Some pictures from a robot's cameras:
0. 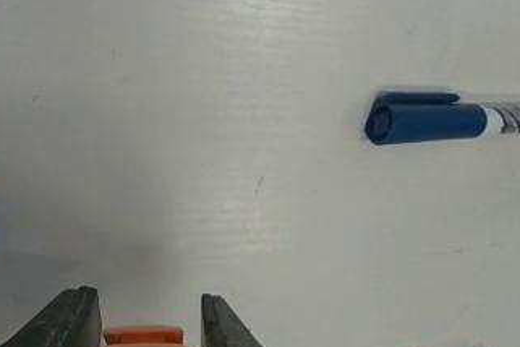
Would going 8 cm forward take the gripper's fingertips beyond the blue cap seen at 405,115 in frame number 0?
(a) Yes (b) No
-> a
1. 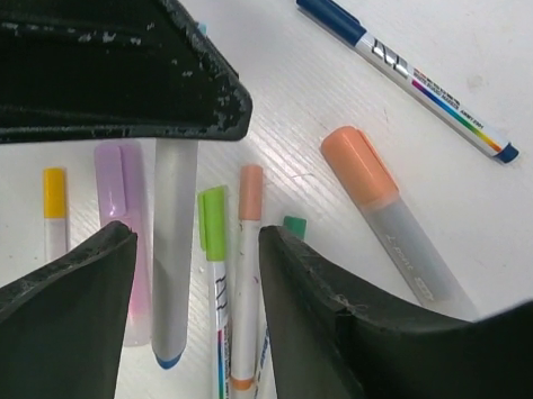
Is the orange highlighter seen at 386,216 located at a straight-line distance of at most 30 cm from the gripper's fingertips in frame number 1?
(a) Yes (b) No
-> a
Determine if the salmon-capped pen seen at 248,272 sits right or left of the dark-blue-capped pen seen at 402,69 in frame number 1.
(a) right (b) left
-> b
